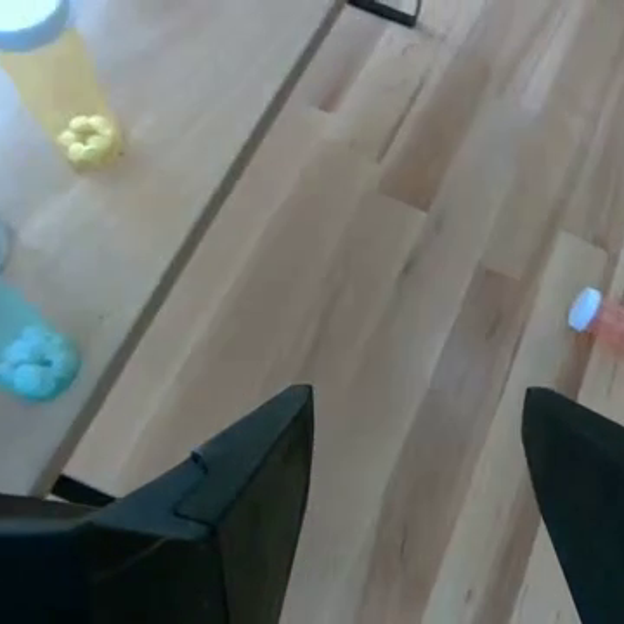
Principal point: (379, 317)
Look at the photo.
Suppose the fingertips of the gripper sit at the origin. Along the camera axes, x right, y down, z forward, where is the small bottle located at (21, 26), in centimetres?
[-10.2, -9.4, 3.4]

